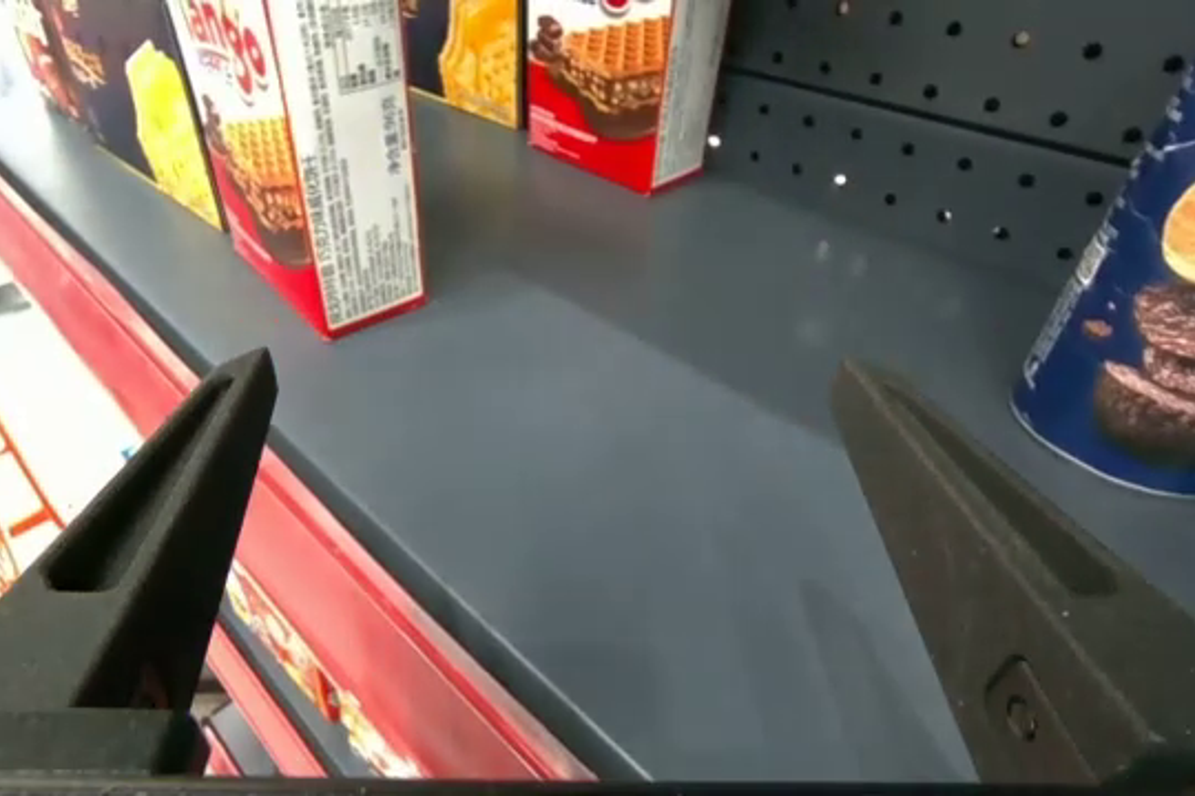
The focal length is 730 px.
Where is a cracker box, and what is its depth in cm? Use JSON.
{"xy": [625, 54], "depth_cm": 38.5}
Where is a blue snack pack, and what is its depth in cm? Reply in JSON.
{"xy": [1116, 390], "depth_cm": 24.4}
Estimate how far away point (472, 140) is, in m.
0.470
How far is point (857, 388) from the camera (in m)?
0.115
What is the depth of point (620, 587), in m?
0.220
